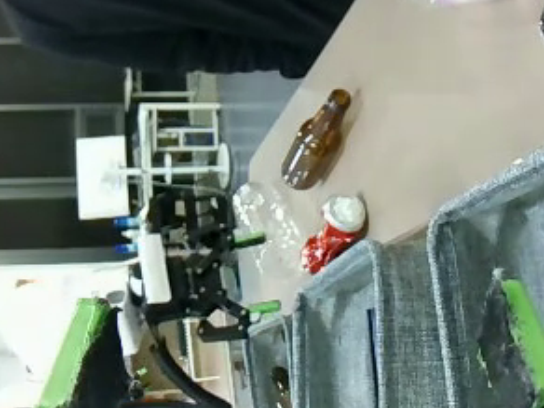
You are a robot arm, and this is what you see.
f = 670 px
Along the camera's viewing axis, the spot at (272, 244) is 118 cm out.
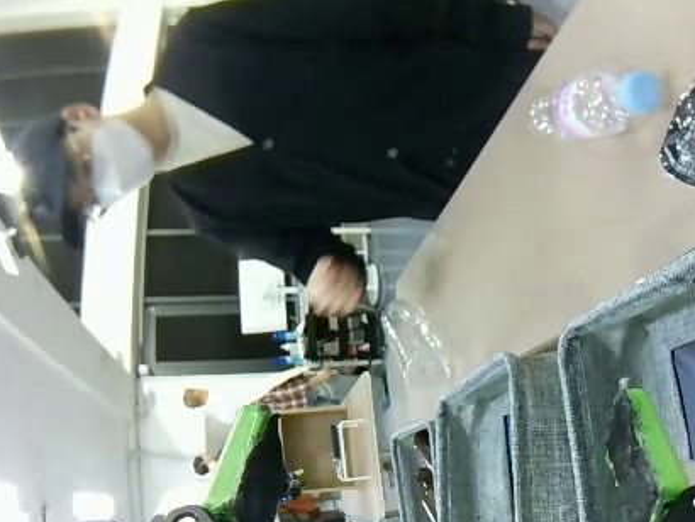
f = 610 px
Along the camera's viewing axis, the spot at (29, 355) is 343 cm out.
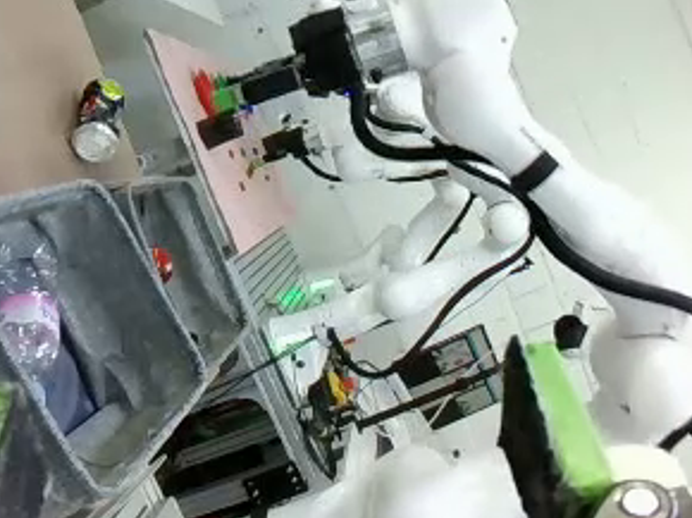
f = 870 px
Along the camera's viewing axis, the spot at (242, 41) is 368 cm out.
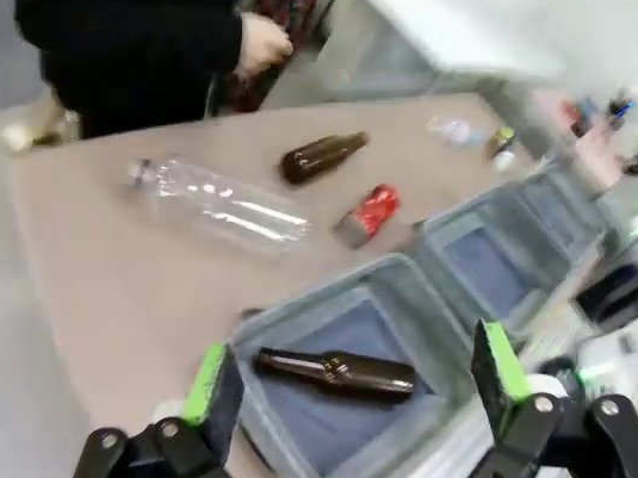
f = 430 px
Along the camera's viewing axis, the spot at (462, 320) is 59 cm out.
